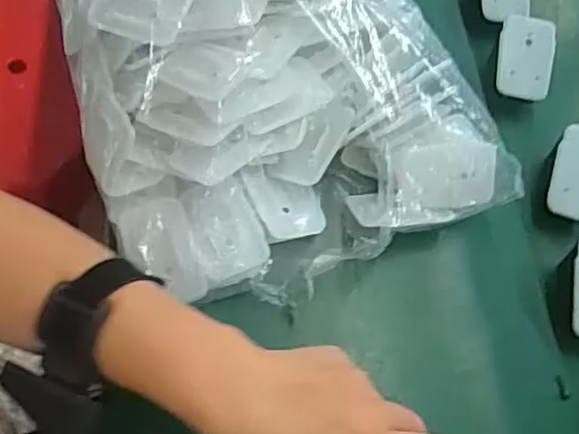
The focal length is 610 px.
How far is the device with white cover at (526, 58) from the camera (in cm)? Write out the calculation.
Edge pixels: (525, 16), (525, 101)
Real size ≈ 6.9 cm
Size in the image = 101 - 16 = 85 px
Distance = focal length * real size / size in the image = 610 * 6.9 / 85 = 49.5 cm
